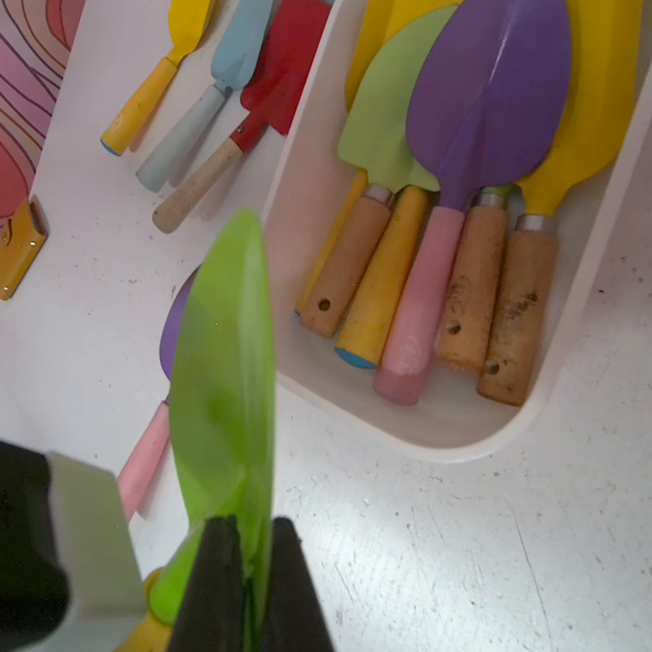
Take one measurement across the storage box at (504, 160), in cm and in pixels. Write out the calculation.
Physical span ≈ 16.7 cm
Edge pixels: (304, 92), (621, 201)
Apparent span = √((621 − 304)² + (201 − 92)²) = 335 px
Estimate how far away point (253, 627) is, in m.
0.072
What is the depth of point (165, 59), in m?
0.455
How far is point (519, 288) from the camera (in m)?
0.224
